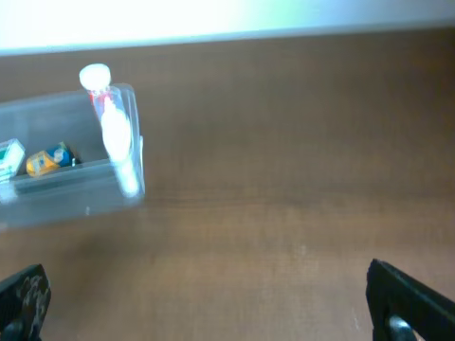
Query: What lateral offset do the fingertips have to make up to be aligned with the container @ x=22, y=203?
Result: Left by 202 mm
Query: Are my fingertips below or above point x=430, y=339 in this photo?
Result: Above
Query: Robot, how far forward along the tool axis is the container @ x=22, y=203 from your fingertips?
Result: Roughly 233 mm
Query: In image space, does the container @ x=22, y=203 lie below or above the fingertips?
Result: Above
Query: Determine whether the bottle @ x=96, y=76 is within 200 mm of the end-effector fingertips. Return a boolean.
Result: False
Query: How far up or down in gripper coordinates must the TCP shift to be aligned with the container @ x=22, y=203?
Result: Down by 112 mm
